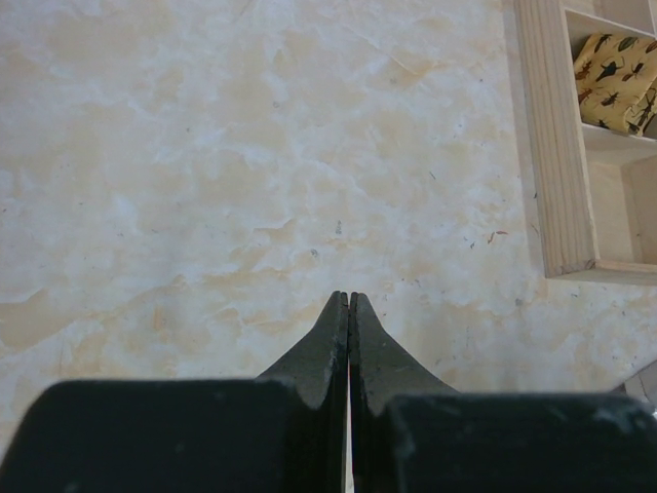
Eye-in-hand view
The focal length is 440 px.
### the depth at point (377, 98) in cm? Number only.
34

### How far away does point (505, 68) sit from the point where this was shot in cm? Number only.
39

### Point (411, 252) and point (643, 213): which one is nearer to the camera?
point (411, 252)

### Point (506, 247) nearer to the lens than point (152, 292)?
no

### What's the camera's distance to point (612, 28) in cm? Number only.
37

